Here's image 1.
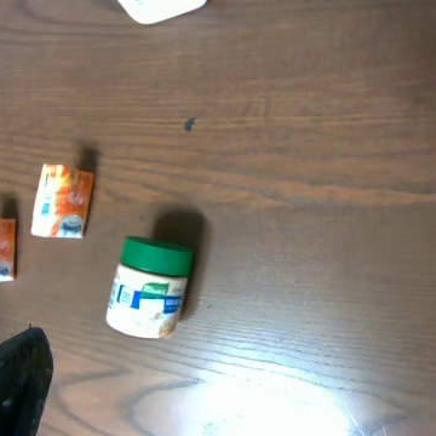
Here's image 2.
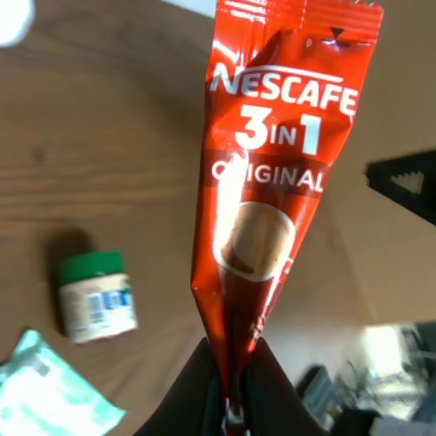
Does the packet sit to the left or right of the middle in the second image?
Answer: Right
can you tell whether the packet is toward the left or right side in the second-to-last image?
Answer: Left
